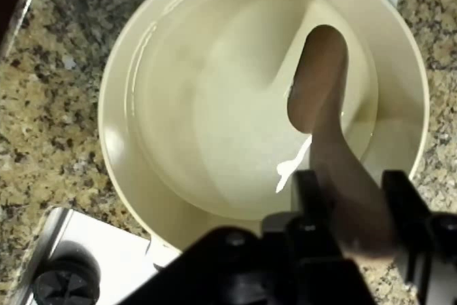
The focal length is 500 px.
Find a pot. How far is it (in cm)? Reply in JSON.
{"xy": [404, 92], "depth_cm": 40.8}
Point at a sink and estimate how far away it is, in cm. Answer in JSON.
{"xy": [116, 255], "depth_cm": 66.7}
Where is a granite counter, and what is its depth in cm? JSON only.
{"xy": [51, 138], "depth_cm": 46.1}
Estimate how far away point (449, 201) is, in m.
0.530
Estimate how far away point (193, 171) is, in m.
0.473
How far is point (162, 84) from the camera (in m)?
0.440
